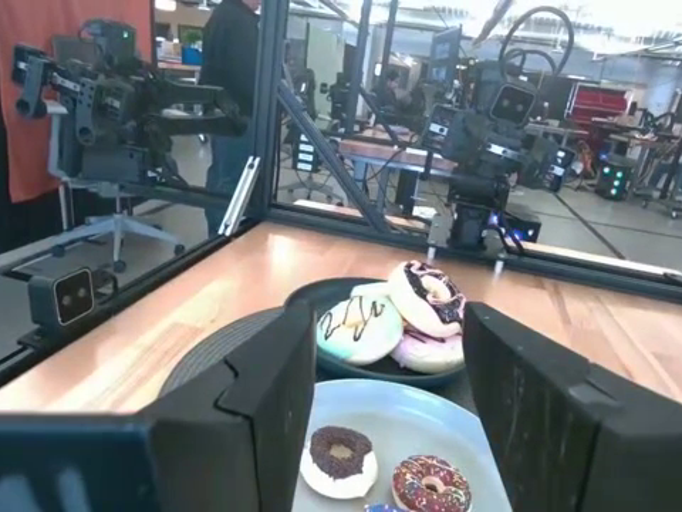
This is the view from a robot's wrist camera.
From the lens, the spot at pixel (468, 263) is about 74.8 cm away.
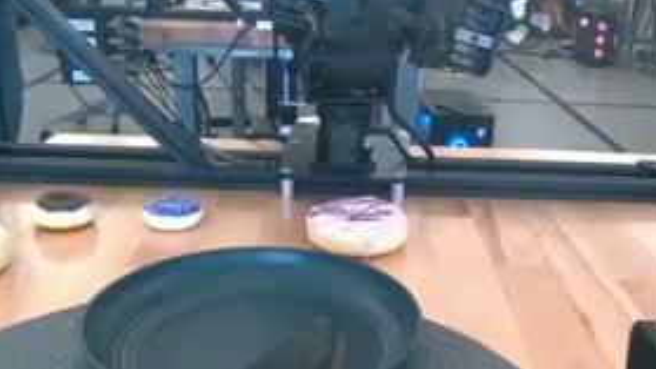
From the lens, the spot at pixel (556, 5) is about 429.9 cm away.
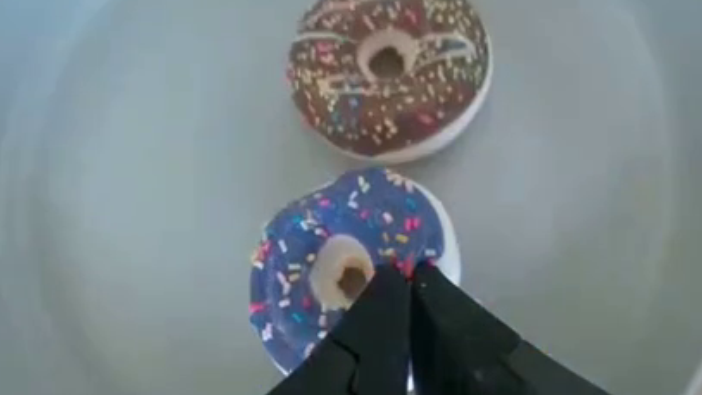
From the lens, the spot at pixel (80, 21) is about 16.4 cm away.
